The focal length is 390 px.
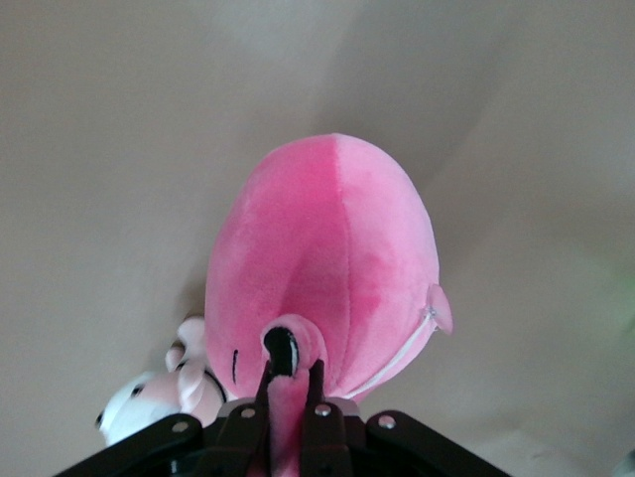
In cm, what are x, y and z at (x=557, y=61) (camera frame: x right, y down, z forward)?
(24.2, -18.2, 38.7)

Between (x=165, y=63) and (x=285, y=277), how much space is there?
0.304 meters

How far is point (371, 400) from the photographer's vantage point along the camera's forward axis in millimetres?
563

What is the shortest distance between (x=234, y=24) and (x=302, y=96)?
0.292ft

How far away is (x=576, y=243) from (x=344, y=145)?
0.429 m

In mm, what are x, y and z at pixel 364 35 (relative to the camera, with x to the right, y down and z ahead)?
(43, -196, 366)

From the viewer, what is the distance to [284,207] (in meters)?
0.170

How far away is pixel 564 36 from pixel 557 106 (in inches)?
2.65

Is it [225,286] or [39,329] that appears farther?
[39,329]

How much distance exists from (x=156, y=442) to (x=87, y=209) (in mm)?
388

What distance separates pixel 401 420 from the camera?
10.9 centimetres

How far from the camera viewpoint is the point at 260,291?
6.37 inches

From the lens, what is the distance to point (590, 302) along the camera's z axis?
1.696 feet

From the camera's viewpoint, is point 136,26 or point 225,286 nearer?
point 225,286

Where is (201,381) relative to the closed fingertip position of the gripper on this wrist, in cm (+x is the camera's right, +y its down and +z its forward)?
(-10.5, 7.8, 21.0)

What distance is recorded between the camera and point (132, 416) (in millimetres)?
351

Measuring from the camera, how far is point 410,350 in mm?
175

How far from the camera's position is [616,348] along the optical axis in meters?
0.554

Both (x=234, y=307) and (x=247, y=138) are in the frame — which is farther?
(x=247, y=138)

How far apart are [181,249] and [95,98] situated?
176 millimetres

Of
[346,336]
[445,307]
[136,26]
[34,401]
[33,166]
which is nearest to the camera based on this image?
[346,336]

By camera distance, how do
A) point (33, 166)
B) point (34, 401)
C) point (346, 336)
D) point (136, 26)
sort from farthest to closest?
1. point (34, 401)
2. point (33, 166)
3. point (136, 26)
4. point (346, 336)

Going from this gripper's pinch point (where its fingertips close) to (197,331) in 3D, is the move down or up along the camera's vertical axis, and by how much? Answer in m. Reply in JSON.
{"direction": "down", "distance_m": 0.049}

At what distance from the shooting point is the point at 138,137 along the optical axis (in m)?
0.390

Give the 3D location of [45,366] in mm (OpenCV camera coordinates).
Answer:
(-360, 165, 498)

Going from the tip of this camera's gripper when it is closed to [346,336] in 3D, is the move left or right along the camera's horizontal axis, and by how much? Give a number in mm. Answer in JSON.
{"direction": "right", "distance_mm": 22}

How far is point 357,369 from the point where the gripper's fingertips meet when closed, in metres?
0.028
